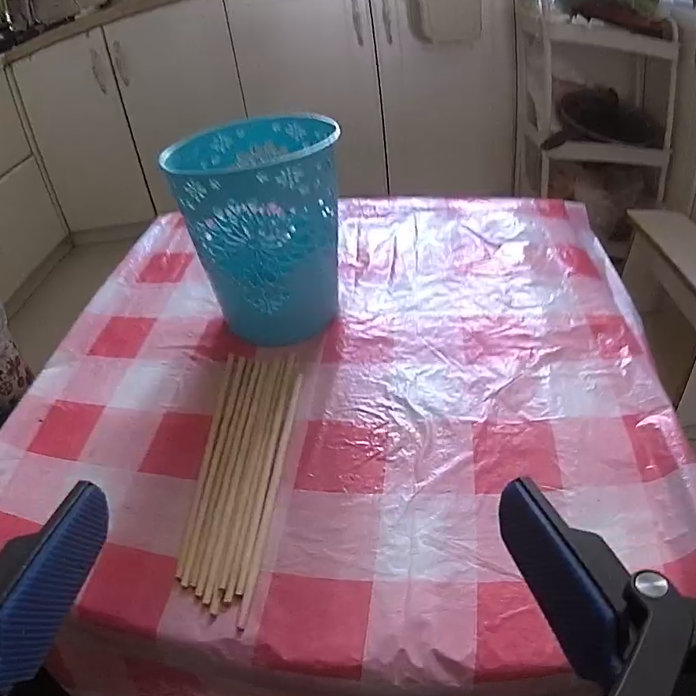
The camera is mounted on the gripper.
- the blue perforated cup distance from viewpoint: 27.9 cm.
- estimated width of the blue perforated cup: 10.1 cm.
